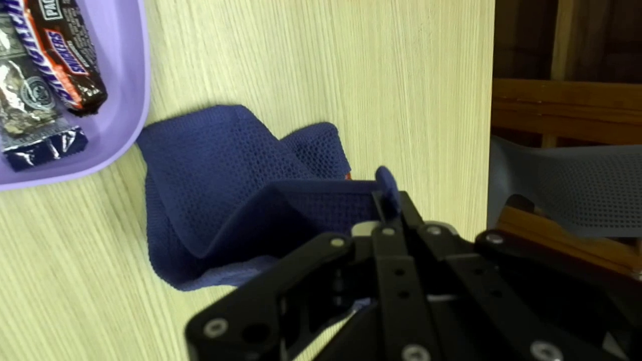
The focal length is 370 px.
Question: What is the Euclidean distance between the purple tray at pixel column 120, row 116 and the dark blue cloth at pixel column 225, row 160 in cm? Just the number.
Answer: 8.5

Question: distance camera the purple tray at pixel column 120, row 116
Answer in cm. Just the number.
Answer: 27.8

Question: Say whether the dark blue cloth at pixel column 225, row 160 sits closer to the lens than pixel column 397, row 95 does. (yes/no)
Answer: Yes

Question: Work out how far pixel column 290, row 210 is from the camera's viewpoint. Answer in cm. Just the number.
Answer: 19.0

